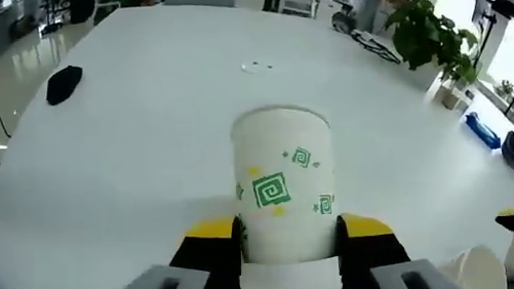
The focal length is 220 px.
the paper cup near x=282, y=143 breadth (mm)	49
distance camera to the paper cup near x=282, y=143 (mm)	105
